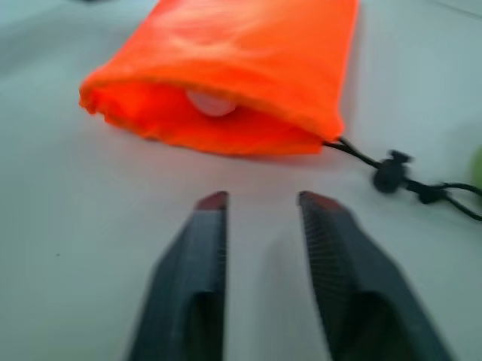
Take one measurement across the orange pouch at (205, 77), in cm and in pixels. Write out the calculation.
True span ≈ 13.2 cm
Edges: (86, 77), (343, 77)
Apparent span = 343 - 86 = 257 px
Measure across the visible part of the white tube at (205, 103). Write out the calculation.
True span ≈ 2.4 cm
Edges: (188, 99), (231, 111)
Apparent span = sqrt((231 - 188)^2 + (111 - 99)^2) = 45 px
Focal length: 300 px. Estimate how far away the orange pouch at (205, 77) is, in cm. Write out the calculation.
Distance from the camera = focal length * true span / apparent span = 300 * 13.2 / 257 = 15.4 cm
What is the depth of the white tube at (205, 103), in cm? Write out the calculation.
Distance from the camera = focal length * true span / apparent span = 300 * 2.4 / 45 = 16.0 cm
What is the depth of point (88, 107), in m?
0.16
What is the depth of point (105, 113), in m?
0.16
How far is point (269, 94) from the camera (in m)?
0.13
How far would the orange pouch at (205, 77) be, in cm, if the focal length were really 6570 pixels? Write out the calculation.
Distance from the camera = focal length * true span / apparent span = 6570 * 13.2 / 257 = 337.4 cm
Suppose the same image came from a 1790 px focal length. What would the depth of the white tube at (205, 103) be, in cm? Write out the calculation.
Distance from the camera = focal length * true span / apparent span = 1790 * 2.4 / 45 = 95.5 cm
